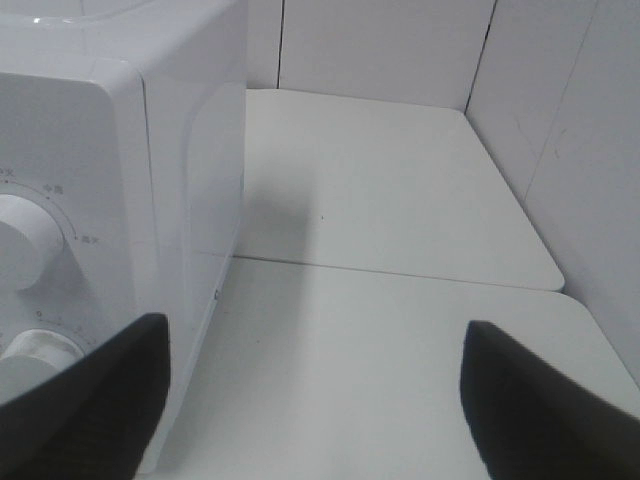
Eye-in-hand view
The lateral offset of the knobs at (24, 240) from the gripper fingertips is 4.5 inches left.
Ignoring sideways offset, the knobs at (24, 240) are ahead of the fingertips along the gripper's pointing direction by 3.2 inches.
